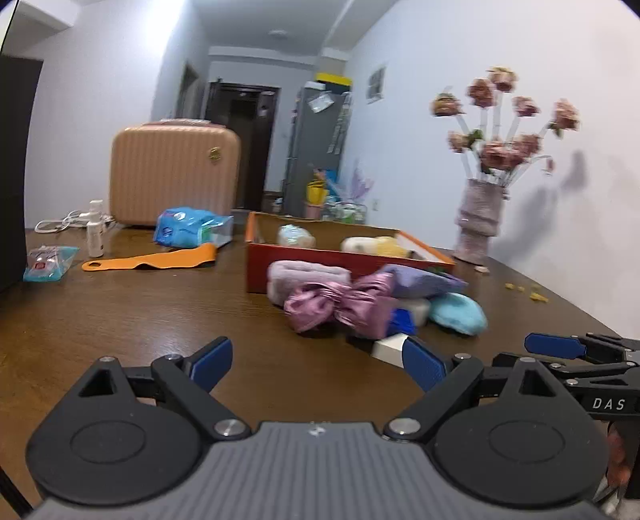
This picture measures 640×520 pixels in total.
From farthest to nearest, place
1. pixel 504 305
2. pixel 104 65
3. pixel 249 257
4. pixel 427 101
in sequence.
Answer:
1. pixel 104 65
2. pixel 427 101
3. pixel 504 305
4. pixel 249 257

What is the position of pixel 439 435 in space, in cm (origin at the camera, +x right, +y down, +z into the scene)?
(2.6, 3.7, 5.4)

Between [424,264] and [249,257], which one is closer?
[249,257]

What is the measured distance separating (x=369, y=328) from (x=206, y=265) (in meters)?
0.300

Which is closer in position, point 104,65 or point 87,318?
point 87,318

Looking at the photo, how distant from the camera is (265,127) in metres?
4.390

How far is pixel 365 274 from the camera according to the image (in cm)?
42.4

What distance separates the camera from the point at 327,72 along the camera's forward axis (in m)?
3.297

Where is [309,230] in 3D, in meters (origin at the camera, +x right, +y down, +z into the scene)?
(-0.019, -0.076, 0.617)

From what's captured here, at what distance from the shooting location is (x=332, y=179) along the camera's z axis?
303.3 centimetres

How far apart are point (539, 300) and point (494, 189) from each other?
1.073ft

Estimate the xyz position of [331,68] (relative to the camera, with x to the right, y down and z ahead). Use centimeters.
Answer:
(16.1, -257.4, 326.7)

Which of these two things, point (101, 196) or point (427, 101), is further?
point (101, 196)

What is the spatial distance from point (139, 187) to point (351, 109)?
284.2 centimetres

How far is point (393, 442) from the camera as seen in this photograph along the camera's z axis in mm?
54

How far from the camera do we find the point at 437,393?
7.4 cm

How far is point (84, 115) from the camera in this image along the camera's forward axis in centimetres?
196.8

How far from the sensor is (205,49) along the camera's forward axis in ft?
10.576

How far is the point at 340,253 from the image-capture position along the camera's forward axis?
0.404 meters

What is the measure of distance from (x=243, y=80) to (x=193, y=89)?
36.97 inches

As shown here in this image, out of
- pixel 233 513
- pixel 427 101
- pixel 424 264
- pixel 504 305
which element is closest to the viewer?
pixel 233 513

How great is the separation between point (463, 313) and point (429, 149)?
133.4cm

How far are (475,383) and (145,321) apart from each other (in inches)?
12.59
